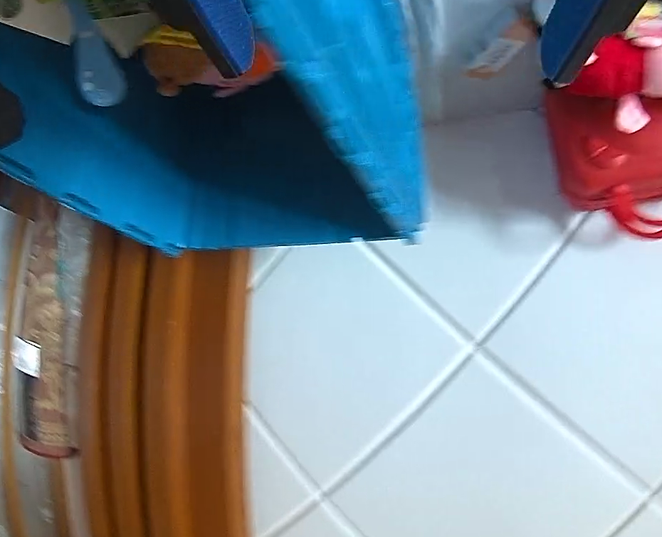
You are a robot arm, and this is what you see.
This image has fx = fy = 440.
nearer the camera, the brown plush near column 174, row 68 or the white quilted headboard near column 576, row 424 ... the brown plush
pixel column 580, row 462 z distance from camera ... 22.8 in
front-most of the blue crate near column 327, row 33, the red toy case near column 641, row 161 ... the blue crate
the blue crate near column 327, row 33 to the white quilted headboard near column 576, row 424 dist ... 26.2 in
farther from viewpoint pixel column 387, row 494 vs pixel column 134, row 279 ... pixel column 134, row 279
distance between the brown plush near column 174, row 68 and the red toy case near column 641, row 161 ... 24.8 in
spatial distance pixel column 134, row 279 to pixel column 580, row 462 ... 36.7 in
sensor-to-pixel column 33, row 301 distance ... 40.9 in
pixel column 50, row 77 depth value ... 15.9 in
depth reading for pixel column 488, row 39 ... 21.0 in
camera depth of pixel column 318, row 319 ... 33.2 in
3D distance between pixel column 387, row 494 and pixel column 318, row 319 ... 14.1 in
